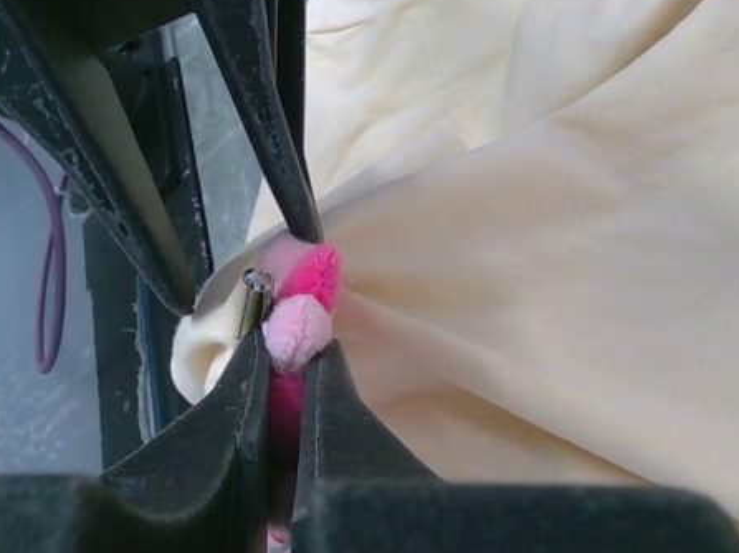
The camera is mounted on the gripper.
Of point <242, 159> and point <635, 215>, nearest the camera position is point <635, 215>.
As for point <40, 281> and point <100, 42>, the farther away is point <40, 281>.
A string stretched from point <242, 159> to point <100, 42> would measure 24 cm.
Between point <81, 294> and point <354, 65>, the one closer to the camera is point <354, 65>.
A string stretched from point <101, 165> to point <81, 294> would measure 40 cm.
